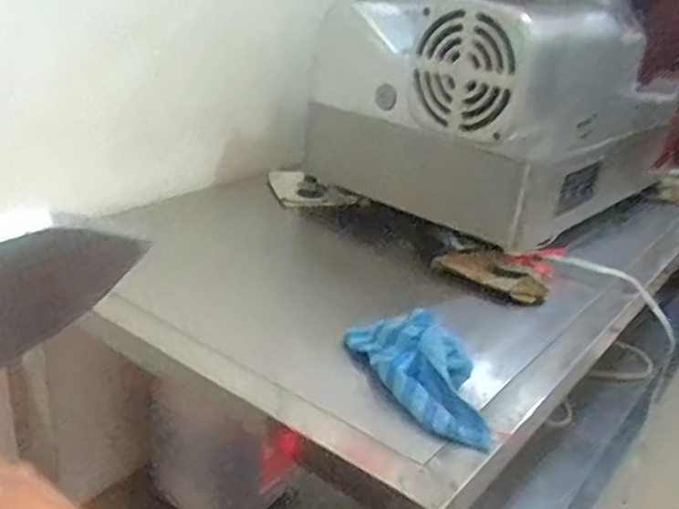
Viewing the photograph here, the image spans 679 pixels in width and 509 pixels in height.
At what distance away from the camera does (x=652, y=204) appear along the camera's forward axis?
1259 mm

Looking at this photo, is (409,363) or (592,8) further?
(592,8)

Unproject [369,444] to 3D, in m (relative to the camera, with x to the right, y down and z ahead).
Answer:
(0.026, 0.165, 0.604)

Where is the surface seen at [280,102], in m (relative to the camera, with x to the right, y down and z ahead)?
(-0.104, -0.270, 1.234)

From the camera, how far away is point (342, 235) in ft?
3.780

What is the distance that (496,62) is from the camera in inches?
31.63

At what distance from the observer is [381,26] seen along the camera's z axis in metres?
0.999

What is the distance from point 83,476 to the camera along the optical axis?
1292 millimetres

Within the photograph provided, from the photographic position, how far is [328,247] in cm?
117.6

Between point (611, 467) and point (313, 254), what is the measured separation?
83.3 cm

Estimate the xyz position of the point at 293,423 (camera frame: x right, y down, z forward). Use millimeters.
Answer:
(-41, 149, 614)

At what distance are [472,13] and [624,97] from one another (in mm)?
394

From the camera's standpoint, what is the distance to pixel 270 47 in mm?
1216

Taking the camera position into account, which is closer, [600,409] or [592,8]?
[592,8]

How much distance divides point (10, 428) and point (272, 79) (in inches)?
27.77

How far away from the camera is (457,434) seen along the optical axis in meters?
0.612

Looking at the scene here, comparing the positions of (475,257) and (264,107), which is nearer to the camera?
(475,257)

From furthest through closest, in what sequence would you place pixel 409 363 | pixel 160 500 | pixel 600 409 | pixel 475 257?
pixel 600 409 > pixel 160 500 > pixel 475 257 > pixel 409 363

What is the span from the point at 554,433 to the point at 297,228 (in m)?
0.739

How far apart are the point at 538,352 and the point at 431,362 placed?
49.9 cm

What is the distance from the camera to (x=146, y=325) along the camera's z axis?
733 mm

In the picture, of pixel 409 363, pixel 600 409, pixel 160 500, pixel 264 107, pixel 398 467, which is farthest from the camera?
pixel 600 409

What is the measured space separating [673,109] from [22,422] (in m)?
1.060
